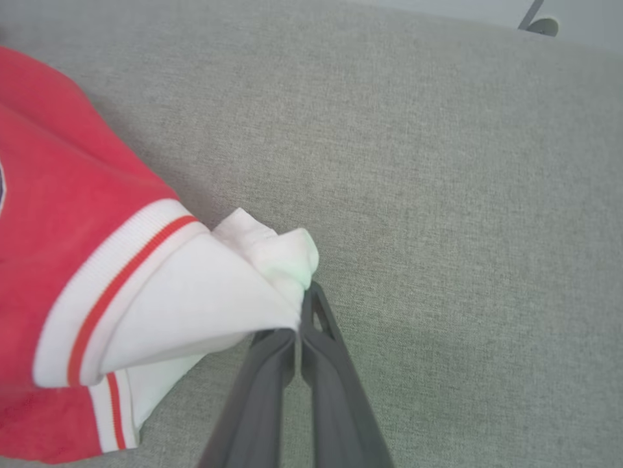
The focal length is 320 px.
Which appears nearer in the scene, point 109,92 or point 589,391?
point 589,391

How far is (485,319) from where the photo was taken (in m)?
0.174

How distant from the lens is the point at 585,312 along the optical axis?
0.595 ft

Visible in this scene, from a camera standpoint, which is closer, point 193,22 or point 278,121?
point 278,121

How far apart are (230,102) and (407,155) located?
0.392ft

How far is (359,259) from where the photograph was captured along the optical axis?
0.177 m

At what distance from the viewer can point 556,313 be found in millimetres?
179

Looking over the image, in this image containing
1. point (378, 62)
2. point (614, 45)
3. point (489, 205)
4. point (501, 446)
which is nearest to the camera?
point (501, 446)

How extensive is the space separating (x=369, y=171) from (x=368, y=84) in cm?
7.3

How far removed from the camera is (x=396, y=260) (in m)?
0.179

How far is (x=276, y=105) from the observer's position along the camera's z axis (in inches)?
8.29

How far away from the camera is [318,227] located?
0.594ft

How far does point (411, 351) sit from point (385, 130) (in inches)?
5.30

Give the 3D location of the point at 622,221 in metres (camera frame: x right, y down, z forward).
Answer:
(0.198, -0.008, 0.209)

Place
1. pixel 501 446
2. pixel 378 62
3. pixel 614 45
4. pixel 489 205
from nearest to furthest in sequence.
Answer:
pixel 501 446
pixel 489 205
pixel 378 62
pixel 614 45

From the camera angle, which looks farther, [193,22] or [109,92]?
[193,22]

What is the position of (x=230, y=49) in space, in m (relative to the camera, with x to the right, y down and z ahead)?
(-0.060, -0.135, 0.231)

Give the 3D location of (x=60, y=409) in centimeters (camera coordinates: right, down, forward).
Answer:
(-11.0, 7.7, 13.2)

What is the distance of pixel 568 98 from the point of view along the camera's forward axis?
0.250 m

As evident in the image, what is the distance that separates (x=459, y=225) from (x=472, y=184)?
1.25 inches

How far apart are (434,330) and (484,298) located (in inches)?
1.36

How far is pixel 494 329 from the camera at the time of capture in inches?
6.77

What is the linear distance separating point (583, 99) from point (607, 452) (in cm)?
24.1
